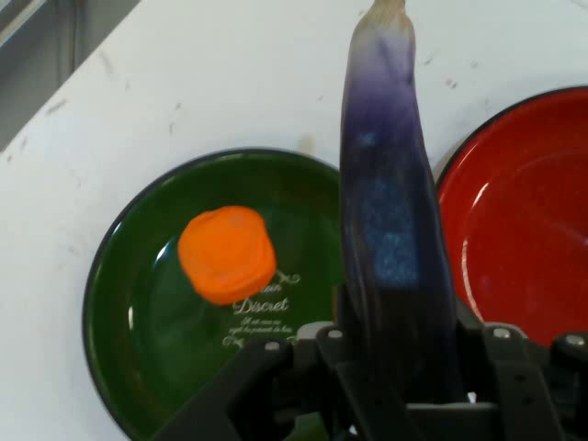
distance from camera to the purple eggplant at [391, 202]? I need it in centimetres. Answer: 15.8 centimetres
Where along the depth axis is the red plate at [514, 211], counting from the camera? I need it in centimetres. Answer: 39.5 centimetres
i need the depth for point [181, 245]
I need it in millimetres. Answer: 361 millimetres
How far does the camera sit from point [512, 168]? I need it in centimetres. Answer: 39.9 centimetres
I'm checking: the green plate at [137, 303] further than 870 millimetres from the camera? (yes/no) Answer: no
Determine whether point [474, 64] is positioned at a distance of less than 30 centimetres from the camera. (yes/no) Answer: no
